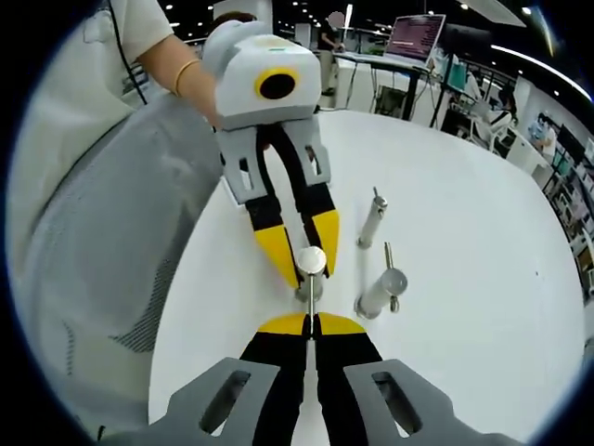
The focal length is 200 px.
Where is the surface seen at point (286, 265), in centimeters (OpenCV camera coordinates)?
(-1.4, 2.6, 13.0)

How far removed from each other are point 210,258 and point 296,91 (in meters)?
0.178

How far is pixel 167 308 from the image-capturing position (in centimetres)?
15.2

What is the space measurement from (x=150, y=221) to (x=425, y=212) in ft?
1.207

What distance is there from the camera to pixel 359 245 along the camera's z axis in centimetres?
20.6

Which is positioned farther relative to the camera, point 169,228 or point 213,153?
point 213,153

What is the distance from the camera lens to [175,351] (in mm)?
127

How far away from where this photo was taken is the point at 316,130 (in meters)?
0.148

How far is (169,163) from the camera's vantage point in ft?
0.696

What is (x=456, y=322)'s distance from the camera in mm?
146

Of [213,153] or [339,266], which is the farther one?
[213,153]

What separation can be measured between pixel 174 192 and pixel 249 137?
0.165 meters

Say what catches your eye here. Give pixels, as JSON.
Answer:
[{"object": "thin cotter pin", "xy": [312, 297]}]

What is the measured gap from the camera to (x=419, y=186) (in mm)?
274

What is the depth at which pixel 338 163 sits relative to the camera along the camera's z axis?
0.299 meters

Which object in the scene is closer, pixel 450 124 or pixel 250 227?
pixel 250 227

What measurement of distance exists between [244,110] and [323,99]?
11.083ft

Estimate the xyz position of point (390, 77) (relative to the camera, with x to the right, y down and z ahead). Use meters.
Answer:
(0.823, -1.477, 1.397)
